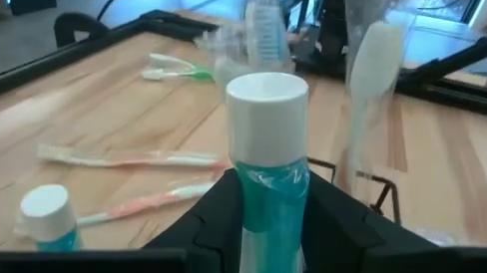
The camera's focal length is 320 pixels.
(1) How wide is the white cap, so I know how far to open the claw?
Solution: 2.2 cm
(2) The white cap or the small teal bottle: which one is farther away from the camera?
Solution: The small teal bottle
